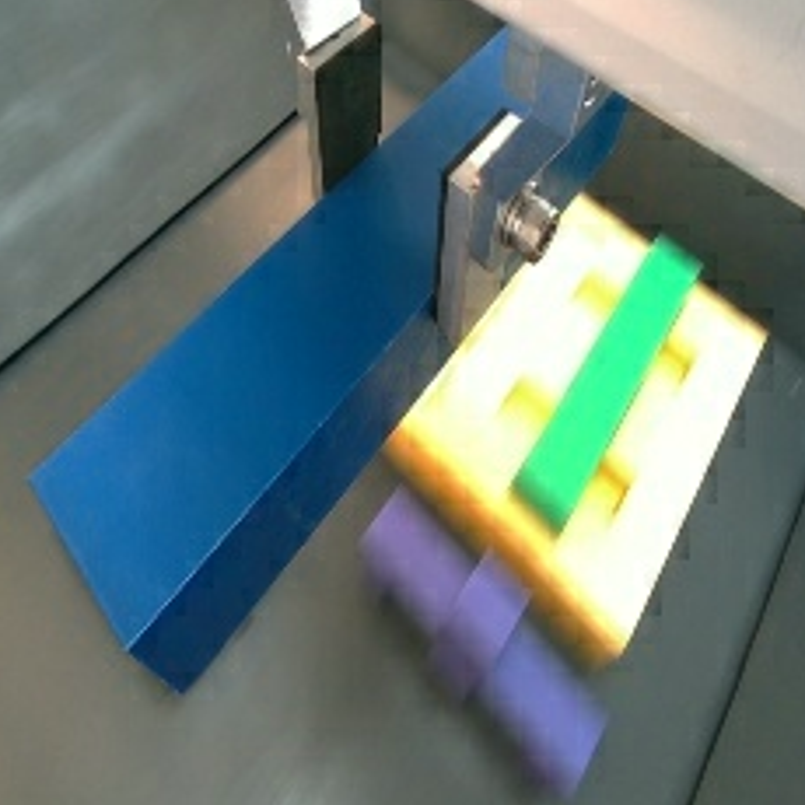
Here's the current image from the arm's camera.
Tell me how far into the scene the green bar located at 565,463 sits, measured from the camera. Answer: The depth of the green bar located at 565,463 is 34.6 cm.
